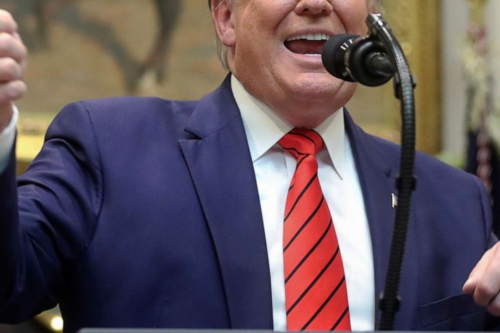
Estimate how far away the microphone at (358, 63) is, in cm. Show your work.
Edge pixels: (321, 60), (391, 60)
True span across the view ≈ 6.8 cm
Span in the image = 391 - 321 = 70 px
Focal length ≈ 2860 px
Distance = focal length × true span / span in the image = 2860 × 6.8 / 70 = 277.8 cm
